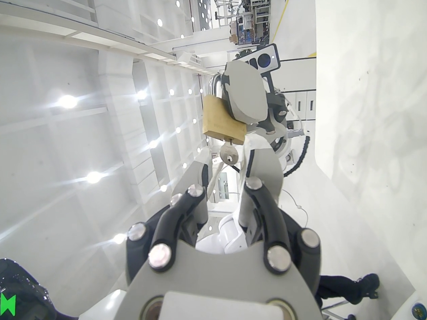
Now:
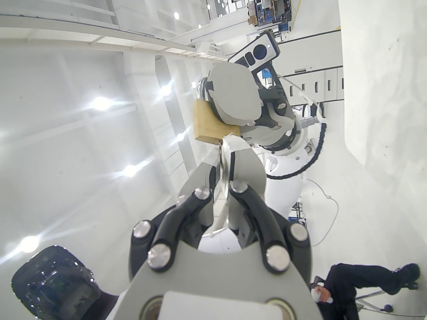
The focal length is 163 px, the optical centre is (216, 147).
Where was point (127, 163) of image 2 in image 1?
[91, 168]
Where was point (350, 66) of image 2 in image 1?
[322, 89]
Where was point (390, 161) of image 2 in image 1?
[357, 174]
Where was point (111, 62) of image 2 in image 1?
[85, 59]
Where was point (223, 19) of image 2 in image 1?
[206, 33]
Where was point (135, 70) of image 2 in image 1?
[110, 70]
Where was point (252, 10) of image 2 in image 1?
[234, 30]
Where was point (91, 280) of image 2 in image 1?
[45, 298]
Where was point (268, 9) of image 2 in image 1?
[249, 30]
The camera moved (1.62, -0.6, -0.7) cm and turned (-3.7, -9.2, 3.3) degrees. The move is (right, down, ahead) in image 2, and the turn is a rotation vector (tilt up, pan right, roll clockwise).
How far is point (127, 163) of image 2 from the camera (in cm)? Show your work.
Same point in image 1: (91, 168)
Lens distortion: too large to triangulate
Depth by eye: about 355.2 cm
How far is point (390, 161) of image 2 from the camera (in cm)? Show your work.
Same point in image 1: (357, 174)
Lens distortion: too large to triangulate
Depth by eye: about 25.8 cm
